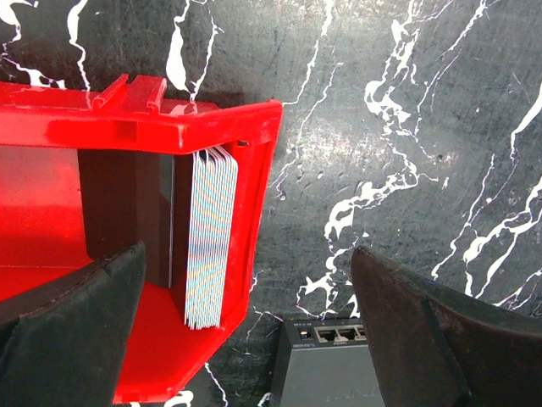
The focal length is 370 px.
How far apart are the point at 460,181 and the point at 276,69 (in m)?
0.133

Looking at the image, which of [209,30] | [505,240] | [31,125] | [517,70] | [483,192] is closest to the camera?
[31,125]

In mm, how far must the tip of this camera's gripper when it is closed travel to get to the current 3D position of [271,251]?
76

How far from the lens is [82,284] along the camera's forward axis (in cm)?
9.5

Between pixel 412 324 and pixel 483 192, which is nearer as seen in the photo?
pixel 412 324

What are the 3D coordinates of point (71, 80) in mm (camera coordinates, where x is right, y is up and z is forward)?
(-89, 55, 159)

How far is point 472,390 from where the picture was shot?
70mm

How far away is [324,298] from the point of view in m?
0.251

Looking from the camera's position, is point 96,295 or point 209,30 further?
point 209,30

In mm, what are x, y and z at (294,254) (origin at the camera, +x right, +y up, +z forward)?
(14, -32, 229)

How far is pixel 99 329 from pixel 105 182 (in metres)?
0.088

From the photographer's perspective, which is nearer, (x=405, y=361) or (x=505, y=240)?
(x=405, y=361)

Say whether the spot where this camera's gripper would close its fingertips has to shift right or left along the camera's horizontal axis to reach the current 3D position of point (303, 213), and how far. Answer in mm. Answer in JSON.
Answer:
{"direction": "right", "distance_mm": 29}

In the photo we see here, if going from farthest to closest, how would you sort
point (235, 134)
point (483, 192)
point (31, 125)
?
1. point (483, 192)
2. point (235, 134)
3. point (31, 125)

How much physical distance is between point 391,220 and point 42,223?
199 mm

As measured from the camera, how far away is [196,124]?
0.355 ft

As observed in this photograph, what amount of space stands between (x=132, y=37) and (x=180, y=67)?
2.3 centimetres

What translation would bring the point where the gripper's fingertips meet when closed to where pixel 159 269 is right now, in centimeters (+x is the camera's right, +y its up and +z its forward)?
(-4.5, -1.3, 2.7)

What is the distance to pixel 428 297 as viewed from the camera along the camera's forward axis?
3.58 inches

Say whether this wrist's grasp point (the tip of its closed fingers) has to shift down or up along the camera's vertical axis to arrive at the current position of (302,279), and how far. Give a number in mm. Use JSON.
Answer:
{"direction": "down", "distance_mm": 30}

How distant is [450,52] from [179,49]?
13.4 centimetres

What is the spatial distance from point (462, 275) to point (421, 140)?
0.116 meters

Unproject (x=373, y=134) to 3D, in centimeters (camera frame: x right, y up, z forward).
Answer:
(5.5, 3.7, 20.1)

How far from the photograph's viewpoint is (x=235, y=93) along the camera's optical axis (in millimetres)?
176

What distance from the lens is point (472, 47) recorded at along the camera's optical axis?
0.622ft

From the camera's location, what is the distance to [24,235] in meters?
0.184

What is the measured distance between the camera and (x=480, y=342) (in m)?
0.067
